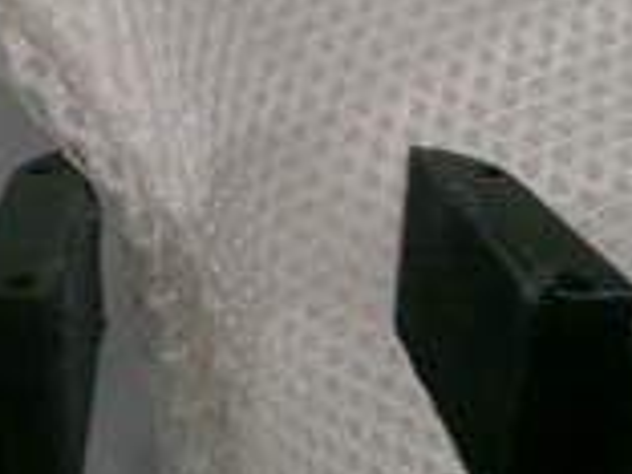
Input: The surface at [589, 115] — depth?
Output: 17.4 cm
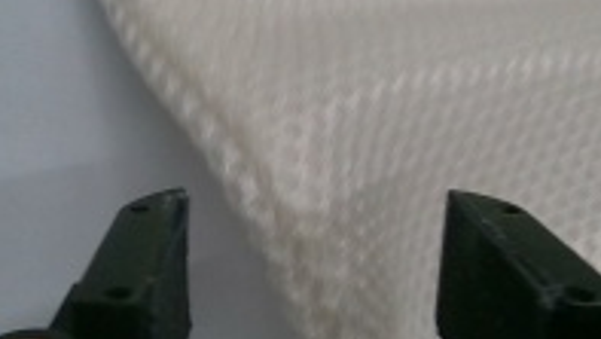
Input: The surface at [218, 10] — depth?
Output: 17.0 cm
